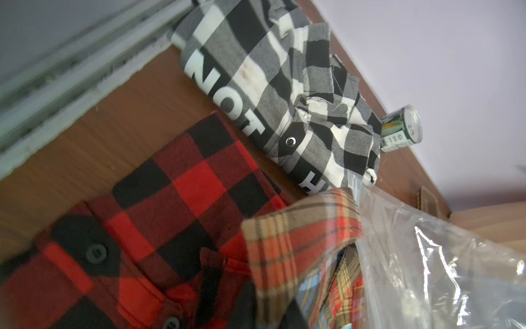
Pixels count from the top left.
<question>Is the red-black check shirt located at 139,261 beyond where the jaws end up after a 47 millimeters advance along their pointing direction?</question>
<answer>no</answer>
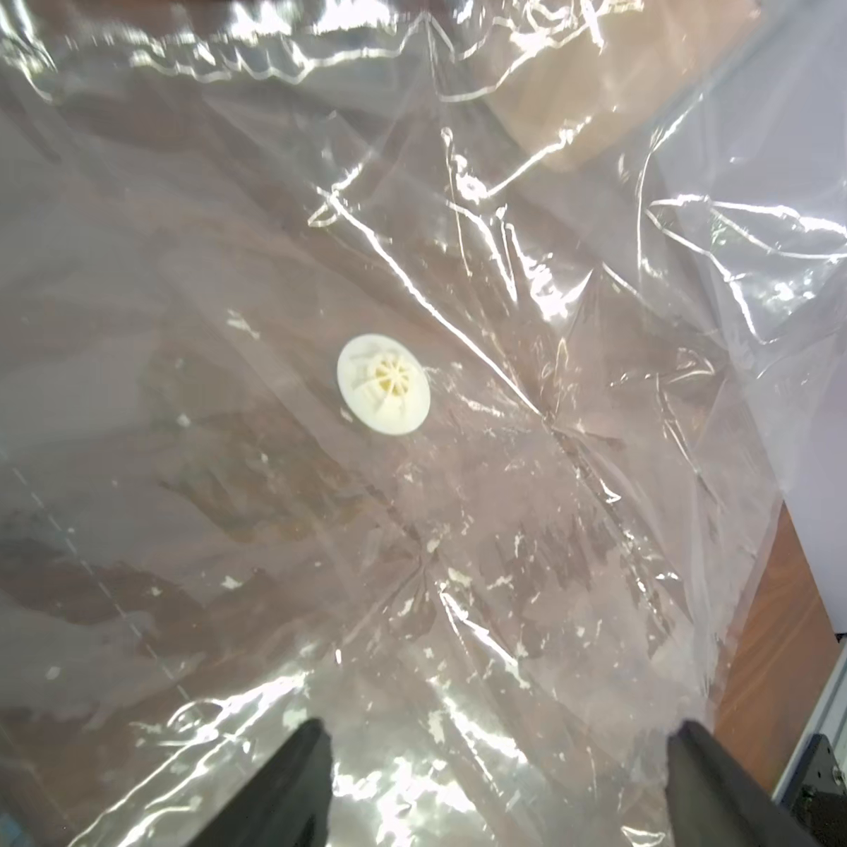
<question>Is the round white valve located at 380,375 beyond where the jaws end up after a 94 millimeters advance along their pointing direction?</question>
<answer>yes</answer>
